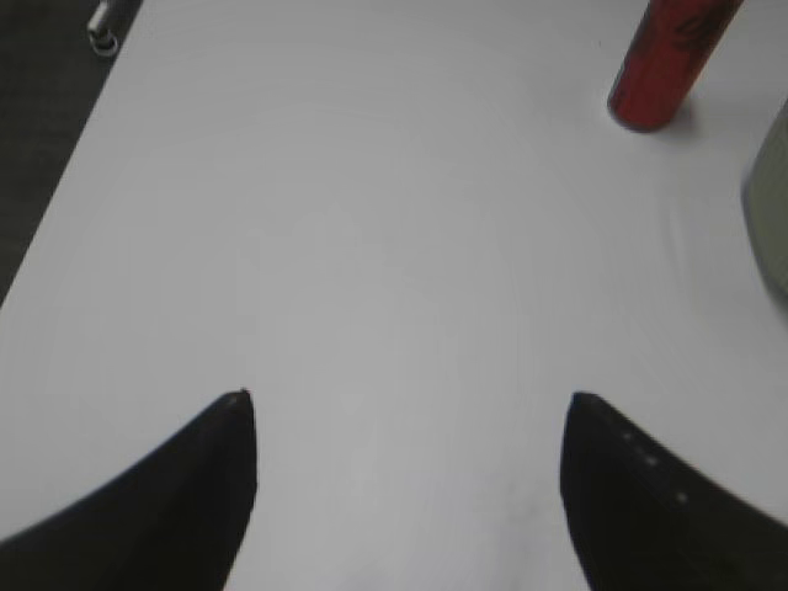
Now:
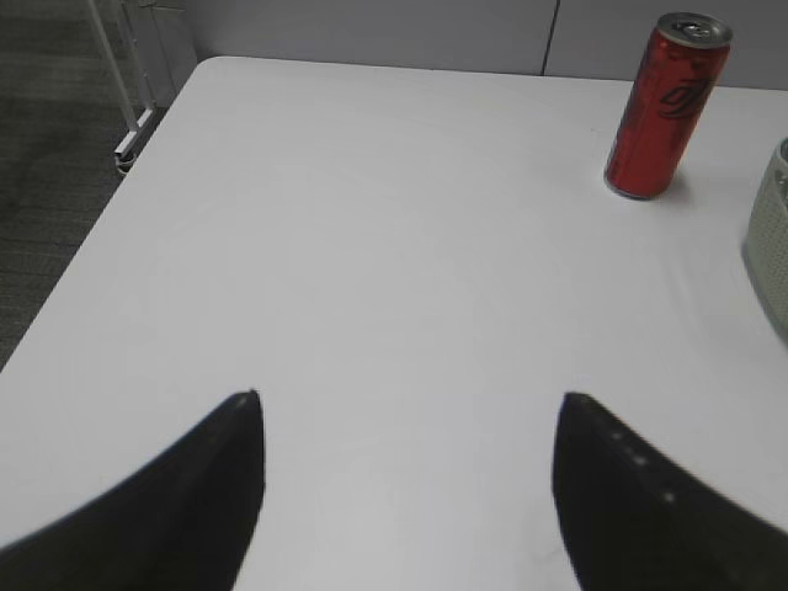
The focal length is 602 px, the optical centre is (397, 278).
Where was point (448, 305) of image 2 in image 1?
[437, 256]
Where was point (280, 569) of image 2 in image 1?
[271, 528]
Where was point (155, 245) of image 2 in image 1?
[131, 187]
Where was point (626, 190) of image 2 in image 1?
[629, 121]
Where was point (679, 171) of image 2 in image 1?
[687, 100]
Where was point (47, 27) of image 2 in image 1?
out of view
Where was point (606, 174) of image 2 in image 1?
[610, 102]
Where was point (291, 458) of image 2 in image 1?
[279, 419]
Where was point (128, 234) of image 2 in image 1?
[102, 174]
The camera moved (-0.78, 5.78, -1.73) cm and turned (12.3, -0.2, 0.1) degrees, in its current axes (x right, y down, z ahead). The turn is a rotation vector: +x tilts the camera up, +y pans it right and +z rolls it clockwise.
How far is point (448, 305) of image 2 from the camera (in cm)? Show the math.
Same point in image 1: (437, 256)
Lens distortion: small
Corrected for the turn = (437, 256) rotated by (-12.3, 0.2, -0.1) degrees = (440, 386)
Disparity in y = 386 - 305 = 81 px
Pixels from centre = 386 - 278 = 108 px
Depth = (focal length × move down - pixels from centre × move ahead) / disparity = (602 × 5.78 - 108 × (-1.73)) / 81 = (3479.56 - (-186.84)) / 81 = 3666.4 / 81 = 45.3 cm
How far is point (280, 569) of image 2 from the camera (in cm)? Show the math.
Same point in image 1: (271, 528)
Lens distortion: small
Corrected for the turn = (271, 528) rotated by (-12.3, 0.2, -0.1) degrees = (258, 697)
Disparity in y = 697 - 569 = 128 px
Pixels from centre = 697 - 278 = 419 px
Depth = (focal length × move down - pixels from centre × move ahead) / disparity = (602 × 5.78 - 419 × (-1.73)) / 128 = (3479.56 - (-724.87)) / 128 = 4204.43 / 128 = 32.8 cm
